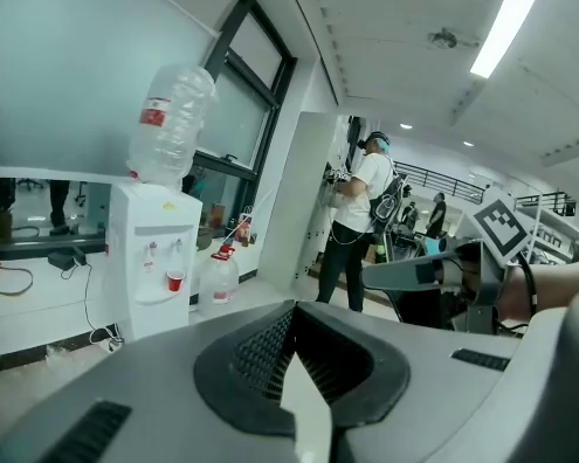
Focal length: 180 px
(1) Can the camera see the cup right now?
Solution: Yes
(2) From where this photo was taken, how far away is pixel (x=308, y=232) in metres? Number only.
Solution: 1.77
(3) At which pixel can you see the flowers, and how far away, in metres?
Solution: Not in this picture
